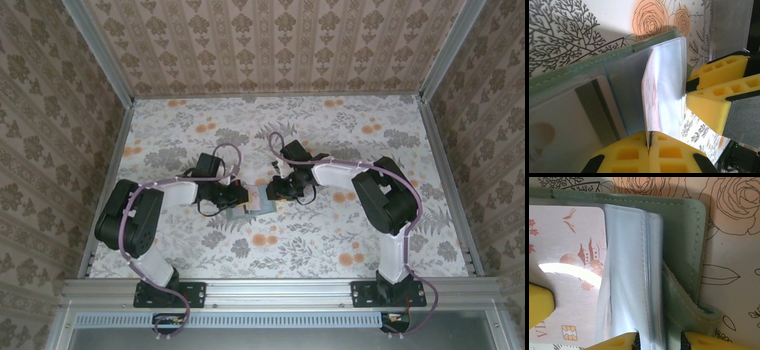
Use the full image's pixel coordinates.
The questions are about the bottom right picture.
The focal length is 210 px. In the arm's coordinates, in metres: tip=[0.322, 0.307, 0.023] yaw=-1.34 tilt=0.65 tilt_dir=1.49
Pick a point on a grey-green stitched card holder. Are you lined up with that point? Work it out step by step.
Grey-green stitched card holder: pixel (684, 240)
Where the gripper would land if lowered straight down: (663, 339)
Gap right in the picture ≈ 0.007 m
Gap up in the picture ≈ 0.044 m
Picture right, in the arm's axes = (cos(yaw), sin(yaw)) = (cos(-1.34), sin(-1.34)) = (0.229, -0.973)
Picture up, in the arm's axes = (-sin(yaw), cos(yaw)) = (0.973, 0.229)
Move = gap right × picture right + gap up × picture up = 0.007 × (0.229, -0.973) + 0.044 × (0.973, 0.229) = (0.044, 0.003) m
Target = tip + move = (0.322, 0.307) + (0.044, 0.003) = (0.366, 0.310) m
Length of the move = √(0.044² + 0.003²) = 0.044 m
Lined up (within 0.02 m)? 0.044 ≥ 0.02, so no
